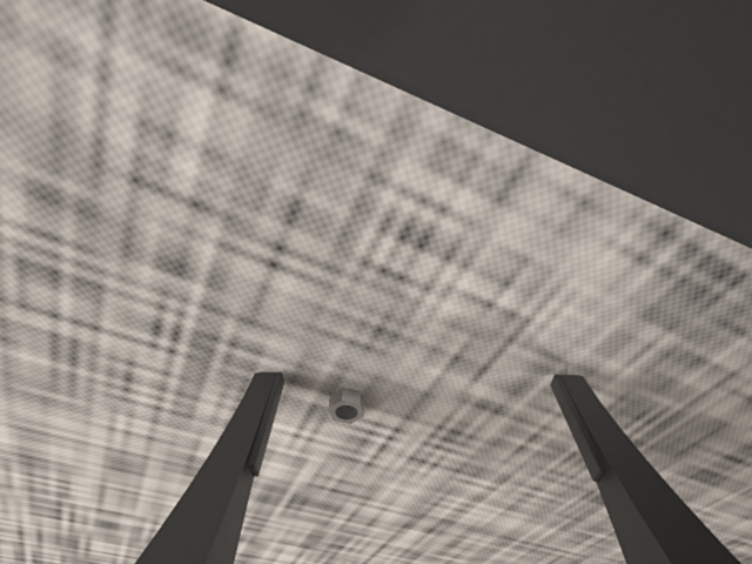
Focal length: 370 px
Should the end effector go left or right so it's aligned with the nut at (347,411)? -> Left.
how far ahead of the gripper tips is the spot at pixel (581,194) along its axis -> Looks like 0.5cm.
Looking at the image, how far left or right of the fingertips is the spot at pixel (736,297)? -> I'd say 8.0cm to the right.
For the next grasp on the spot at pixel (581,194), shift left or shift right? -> Looks like right.
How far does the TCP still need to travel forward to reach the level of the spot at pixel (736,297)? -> Approx. 0.5cm.
